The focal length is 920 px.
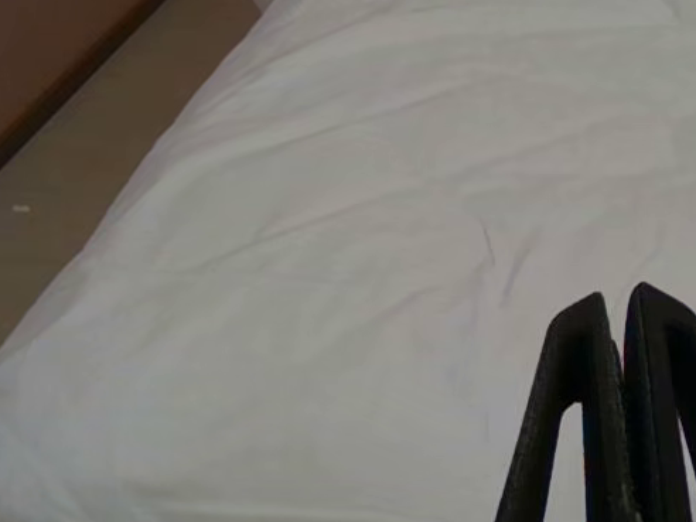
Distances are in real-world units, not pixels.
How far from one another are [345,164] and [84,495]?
27.9cm

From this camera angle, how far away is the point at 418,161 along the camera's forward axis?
0.638 metres

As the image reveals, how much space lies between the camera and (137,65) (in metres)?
2.077

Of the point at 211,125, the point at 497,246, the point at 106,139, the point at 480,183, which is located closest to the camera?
the point at 497,246

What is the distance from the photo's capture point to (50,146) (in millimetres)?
1852

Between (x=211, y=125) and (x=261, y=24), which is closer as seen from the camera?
(x=211, y=125)

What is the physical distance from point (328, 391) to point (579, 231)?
0.197 m

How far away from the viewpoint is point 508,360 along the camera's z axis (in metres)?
0.470

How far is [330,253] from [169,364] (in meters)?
0.117

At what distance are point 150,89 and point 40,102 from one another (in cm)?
22.8

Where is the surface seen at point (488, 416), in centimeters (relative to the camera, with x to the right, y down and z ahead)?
(6.9, 7.6, 44.3)

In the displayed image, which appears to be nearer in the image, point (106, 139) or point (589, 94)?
point (589, 94)

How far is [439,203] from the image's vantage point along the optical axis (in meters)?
0.594

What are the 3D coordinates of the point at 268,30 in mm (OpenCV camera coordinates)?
(-63, -198, 858)

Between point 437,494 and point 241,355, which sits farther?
point 241,355

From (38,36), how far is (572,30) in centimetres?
145.9

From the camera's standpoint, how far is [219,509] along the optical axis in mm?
441

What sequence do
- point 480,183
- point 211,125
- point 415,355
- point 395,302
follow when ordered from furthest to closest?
point 211,125 → point 480,183 → point 395,302 → point 415,355

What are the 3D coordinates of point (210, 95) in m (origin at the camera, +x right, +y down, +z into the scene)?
(-0.099, -0.123, 0.752)

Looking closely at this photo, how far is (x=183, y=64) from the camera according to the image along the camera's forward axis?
2047 mm

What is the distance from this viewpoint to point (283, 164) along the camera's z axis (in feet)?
2.104

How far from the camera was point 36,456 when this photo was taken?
0.471 m

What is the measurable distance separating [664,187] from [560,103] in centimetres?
13.1
